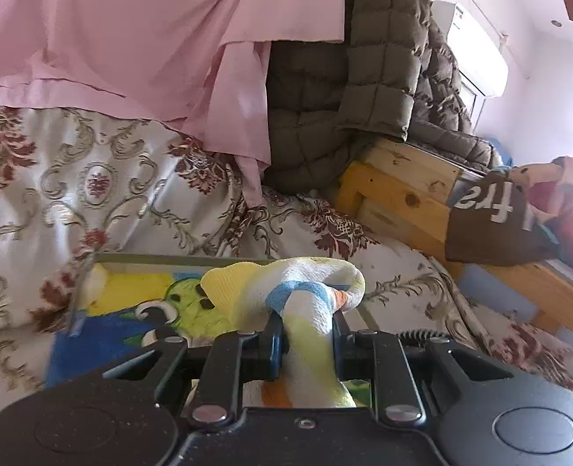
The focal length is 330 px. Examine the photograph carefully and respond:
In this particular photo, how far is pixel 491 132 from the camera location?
200.2cm

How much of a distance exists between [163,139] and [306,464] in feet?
1.86

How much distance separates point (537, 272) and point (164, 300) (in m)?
0.51

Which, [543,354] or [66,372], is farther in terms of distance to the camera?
[543,354]

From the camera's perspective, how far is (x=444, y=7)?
3.705ft

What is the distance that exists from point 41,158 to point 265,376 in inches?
19.51

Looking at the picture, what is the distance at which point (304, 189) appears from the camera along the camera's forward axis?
2.238 feet

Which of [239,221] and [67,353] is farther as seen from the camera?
[239,221]

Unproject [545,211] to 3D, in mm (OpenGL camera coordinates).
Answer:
(376, 34, -370)

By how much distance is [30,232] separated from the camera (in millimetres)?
331

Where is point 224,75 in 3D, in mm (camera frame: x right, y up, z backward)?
(-125, 309, -588)

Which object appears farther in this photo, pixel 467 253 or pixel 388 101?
pixel 388 101

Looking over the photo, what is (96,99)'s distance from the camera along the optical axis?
504 mm

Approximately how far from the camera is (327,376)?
10.6 centimetres

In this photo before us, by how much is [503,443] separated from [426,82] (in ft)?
2.63

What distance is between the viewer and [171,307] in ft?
1.24

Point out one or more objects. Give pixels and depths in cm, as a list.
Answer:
- pink sheet [127, 24]: 62.8 cm
- brown quilted jacket [347, 103]: 57.1 cm
- floral bedspread [39, 200]: 35.6 cm
- shallow grey-rimmed box [162, 260]: 41.1 cm
- pastel striped sock [303, 288]: 13.3 cm

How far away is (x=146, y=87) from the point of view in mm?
715
